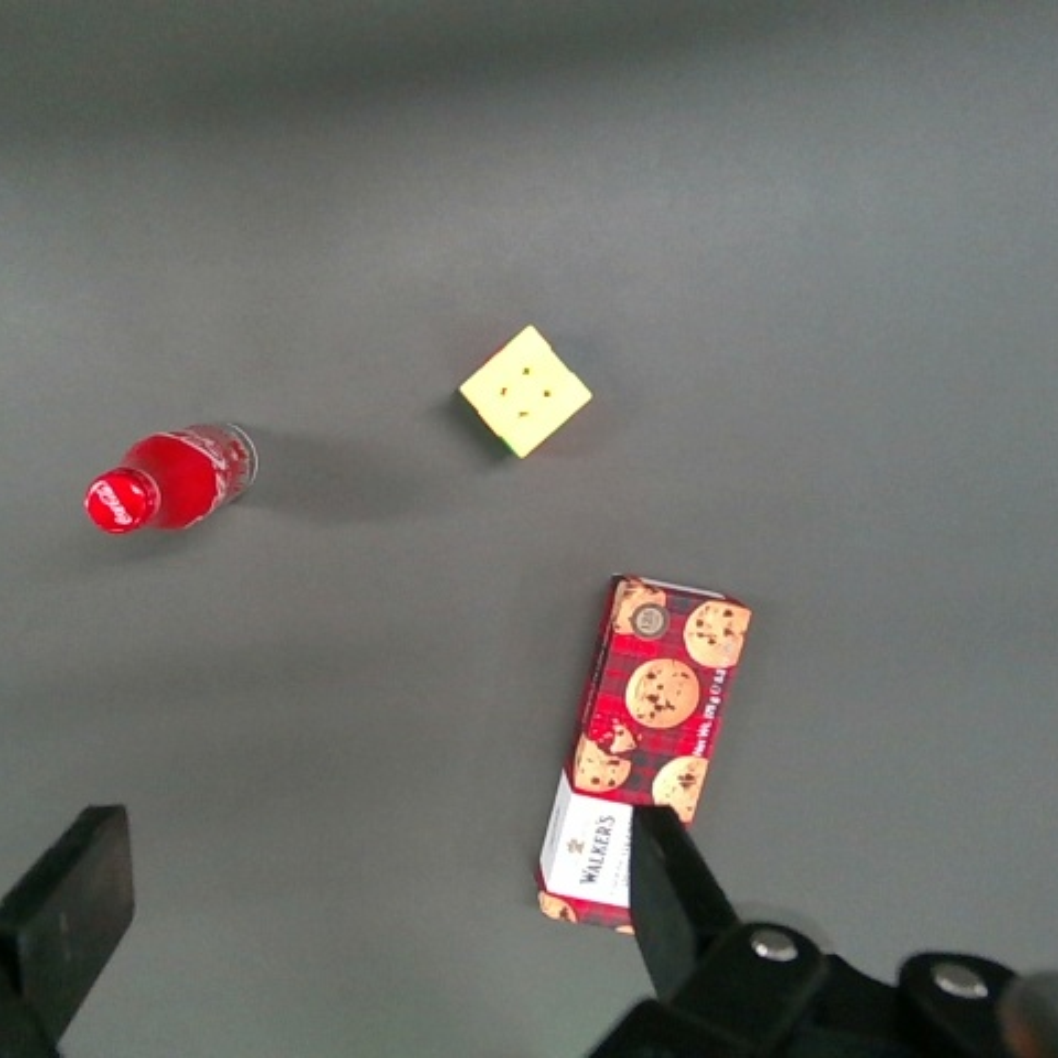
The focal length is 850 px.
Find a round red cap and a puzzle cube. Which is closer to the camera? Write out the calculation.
Round red cap: at (122, 497), depth ≈ 37.9 cm
Puzzle cube: at (525, 391), depth ≈ 49.8 cm
Depths: 37.9 < 49.8
Closer: round red cap
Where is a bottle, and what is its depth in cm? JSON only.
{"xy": [181, 474], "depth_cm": 42.8}
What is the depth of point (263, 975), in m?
0.63
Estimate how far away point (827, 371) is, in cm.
55.1
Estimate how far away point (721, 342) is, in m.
0.55
